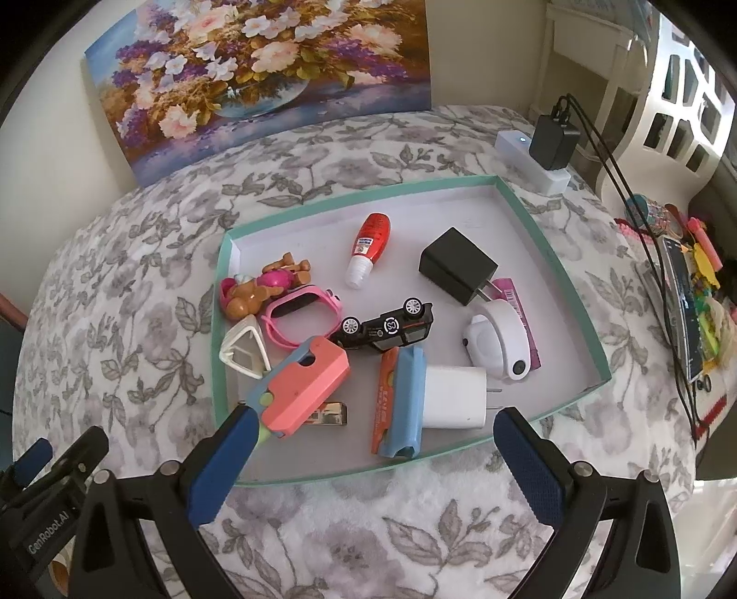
<question>depth of the black toy car at <389, 326>
(in mm) A rough figure will do. Answer in JSON.</question>
<answer>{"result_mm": 186}</answer>
<question>What's the z-distance of the spot at <470, 454> from the camera (mm)? A rough figure will do. Answer in JSON.</question>
<answer>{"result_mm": 176}</answer>
<question>what is distance between the shallow teal-rimmed tray at <525, 219> and the black toy car at <389, 326>
(in mm) A rough figure will do. Answer in JSON.</question>
<answer>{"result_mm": 176}</answer>
